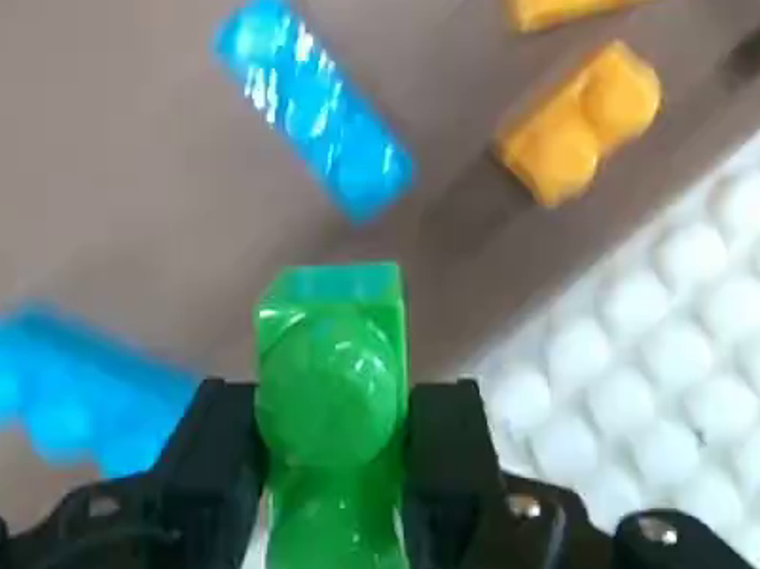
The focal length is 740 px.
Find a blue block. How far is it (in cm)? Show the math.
Position in the image: (270, 50)
Opposite edges: (237, 10), (389, 202)
Apparent size = sqrt((389 - 237)^2 + (202 - 10)^2) = 245 px
True size ≈ 9.3 cm
Depth = focal length * true size / apparent size = 740 * 9.3 / 245 = 28.1 cm
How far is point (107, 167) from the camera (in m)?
0.34
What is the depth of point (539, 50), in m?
0.33
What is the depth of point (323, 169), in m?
0.29
